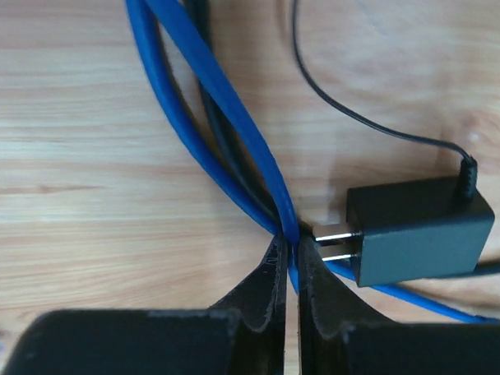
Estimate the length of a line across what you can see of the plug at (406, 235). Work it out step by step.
True span ≈ 3.9 cm
Edges: (395, 183), (415, 278)
Apparent span = sqrt((415 - 395)^2 + (278 - 183)^2) = 97 px
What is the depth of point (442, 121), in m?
0.126
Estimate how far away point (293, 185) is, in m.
0.138
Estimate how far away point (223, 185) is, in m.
0.127
